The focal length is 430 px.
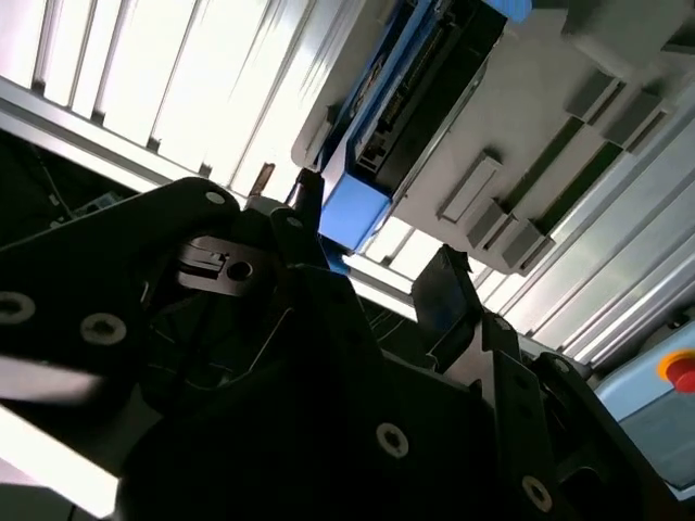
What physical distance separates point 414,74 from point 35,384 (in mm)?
132

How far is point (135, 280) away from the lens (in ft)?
0.25

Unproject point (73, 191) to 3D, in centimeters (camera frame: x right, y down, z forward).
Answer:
(-75.9, -18.6, 118.5)

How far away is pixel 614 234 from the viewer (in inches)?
13.61

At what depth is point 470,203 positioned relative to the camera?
31.3 centimetres

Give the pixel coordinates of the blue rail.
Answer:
(353, 210)

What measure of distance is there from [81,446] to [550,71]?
0.31 meters

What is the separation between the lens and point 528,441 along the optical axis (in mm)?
76

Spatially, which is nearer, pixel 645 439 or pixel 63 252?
pixel 63 252

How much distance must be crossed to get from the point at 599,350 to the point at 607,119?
0.751ft

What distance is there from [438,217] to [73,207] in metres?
1.23

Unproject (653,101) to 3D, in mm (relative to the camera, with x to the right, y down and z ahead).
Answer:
(193, -98, 266)

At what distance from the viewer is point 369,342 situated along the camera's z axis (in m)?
0.08

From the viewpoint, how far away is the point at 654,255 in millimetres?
356

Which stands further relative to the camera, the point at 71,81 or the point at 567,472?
the point at 71,81

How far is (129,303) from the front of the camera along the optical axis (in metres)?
0.07

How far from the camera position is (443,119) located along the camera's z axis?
5.79 inches

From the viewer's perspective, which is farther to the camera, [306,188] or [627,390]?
[627,390]
